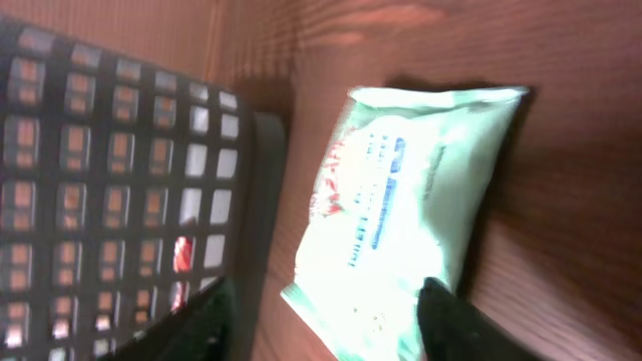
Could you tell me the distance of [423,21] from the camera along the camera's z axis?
0.524ft

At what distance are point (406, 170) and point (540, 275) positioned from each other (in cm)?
5.7

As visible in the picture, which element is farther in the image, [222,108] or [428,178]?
[222,108]

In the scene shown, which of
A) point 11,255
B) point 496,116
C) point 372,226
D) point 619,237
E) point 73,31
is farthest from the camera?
point 73,31

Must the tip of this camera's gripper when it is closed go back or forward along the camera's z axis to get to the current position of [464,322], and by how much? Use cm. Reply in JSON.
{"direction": "back", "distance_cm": 2.8}

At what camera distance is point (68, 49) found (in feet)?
0.63

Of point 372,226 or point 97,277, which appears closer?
point 372,226

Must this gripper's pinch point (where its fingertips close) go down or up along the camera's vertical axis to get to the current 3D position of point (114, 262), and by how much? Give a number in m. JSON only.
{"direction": "down", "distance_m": 0.021}

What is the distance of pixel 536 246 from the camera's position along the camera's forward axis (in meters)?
0.11

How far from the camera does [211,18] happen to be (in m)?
0.57

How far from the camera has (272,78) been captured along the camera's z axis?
32.2cm

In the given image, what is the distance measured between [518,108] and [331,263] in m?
0.10

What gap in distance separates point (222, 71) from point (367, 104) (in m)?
0.41

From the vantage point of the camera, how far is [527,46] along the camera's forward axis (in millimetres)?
117

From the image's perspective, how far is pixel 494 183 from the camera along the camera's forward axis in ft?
0.41

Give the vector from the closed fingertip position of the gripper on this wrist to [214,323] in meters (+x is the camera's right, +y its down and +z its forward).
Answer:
(-0.028, 0.004, -0.010)

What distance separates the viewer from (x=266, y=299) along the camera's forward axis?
0.964ft

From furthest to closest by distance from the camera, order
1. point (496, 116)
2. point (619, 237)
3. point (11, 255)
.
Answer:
point (11, 255) → point (496, 116) → point (619, 237)

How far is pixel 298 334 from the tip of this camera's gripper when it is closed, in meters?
0.17

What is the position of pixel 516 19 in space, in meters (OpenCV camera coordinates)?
(0.072, -0.060, 0.121)

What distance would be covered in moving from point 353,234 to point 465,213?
49mm

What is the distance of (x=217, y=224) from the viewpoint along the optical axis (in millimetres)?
253

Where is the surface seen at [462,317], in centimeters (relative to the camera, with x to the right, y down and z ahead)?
(3.0, 2.9, 6.9)

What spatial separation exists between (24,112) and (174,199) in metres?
0.09

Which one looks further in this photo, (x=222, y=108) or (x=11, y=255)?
(x=222, y=108)

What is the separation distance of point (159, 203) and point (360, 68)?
161 millimetres

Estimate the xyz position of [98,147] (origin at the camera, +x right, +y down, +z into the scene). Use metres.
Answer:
(-0.135, -0.020, 0.195)
